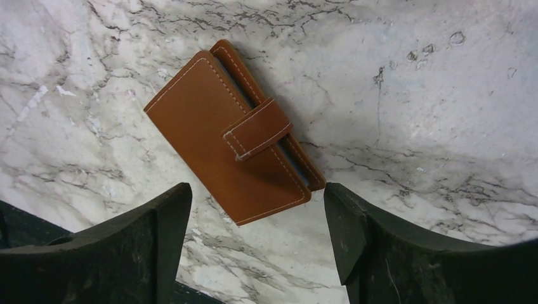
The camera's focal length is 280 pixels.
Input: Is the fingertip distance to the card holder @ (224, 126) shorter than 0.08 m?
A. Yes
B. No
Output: A
